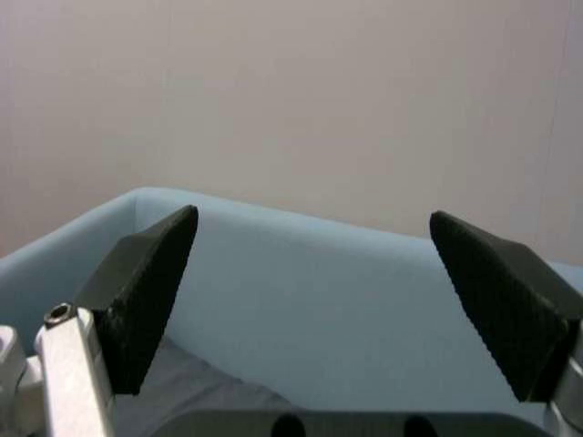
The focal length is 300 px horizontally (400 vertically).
**Question:** Please report the distance between the lens and the point at 133,127. Tell me briefly.
**Answer:** Roughly 1167 millimetres.

**Question:** Estimate the camera's range to the point at 428,259. Tell me briefly.
**Answer:** Its depth is about 649 millimetres.

**Question:** How far is the point at 170,172 from where the picture was taken? Tell me briefly.
**Answer:** Around 1108 millimetres.

**Question:** Need depth of the point at 353,103 from the camera. Tell me briefly.
**Answer:** I'd say 813 millimetres.

**Question:** In this image, is the point at 374,397 over 400 millimetres away from the camera?
**Answer:** yes

**Question:** What distance separates the point at 267,83 from the camera? Tell me briefly.
**Answer:** Around 914 millimetres.

**Question:** Checking: how far is the point at 178,22 from my camera right now? Tell me briefly.
**Answer:** It's 1030 millimetres away.

**Question:** distance between the point at 178,22 and the point at 170,172? Tell me briefly.
**Answer:** I'd say 399 millimetres.

